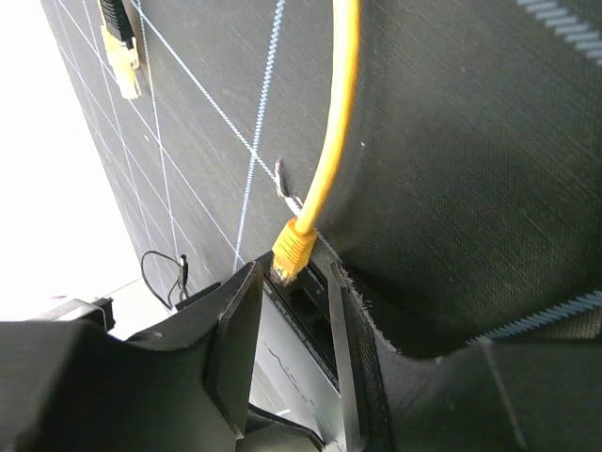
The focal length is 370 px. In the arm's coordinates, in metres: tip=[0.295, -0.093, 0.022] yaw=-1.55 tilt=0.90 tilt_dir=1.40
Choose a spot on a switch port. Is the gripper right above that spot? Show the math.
Switch port: at (303, 295)
Where the gripper would land: (295, 270)
Error right in the picture ≈ 0.003 m
Error up in the picture ≈ -0.015 m
Picture right, in the arm's axes = (cos(yaw), sin(yaw)) = (cos(-1.55), sin(-1.55)) = (0.021, -1.000)
Picture up, in the arm's axes = (-sin(yaw), cos(yaw)) = (1.000, 0.021)
Move = error right · picture right + error up · picture up = 0.003 · (0.021, -1.000) + (-0.015) · (1.000, 0.021) = (-0.015, -0.003) m
Target = tip + move = (0.295, -0.093) + (-0.015, -0.003) = (0.280, -0.096) m
Distance to move = √((-0.015)² + (-0.003)²) = 0.015 m
Lined up (within 0.02 m)? 0.015 < 0.02, so yes
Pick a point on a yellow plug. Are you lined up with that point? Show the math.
Yellow plug: at (293, 250)
Where the gripper would land: (295, 270)
Error right in the picture ≈ 0.001 m
Error up in the picture ≈ 0.014 m
Picture right, in the arm's axes = (cos(yaw), sin(yaw)) = (cos(-1.55), sin(-1.55)) = (0.021, -1.000)
Picture up, in the arm's axes = (-sin(yaw), cos(yaw)) = (1.000, 0.021)
Move = error right · picture right + error up · picture up = 0.001 · (0.021, -1.000) + 0.014 · (1.000, 0.021) = (0.014, -0.001) m
Target = tip + move = (0.295, -0.093) + (0.014, -0.001) = (0.309, -0.094) m
Distance to move = √(0.014² + (-0.001)²) = 0.014 m
Lined up (within 0.02 m)? 0.014 < 0.02, so yes
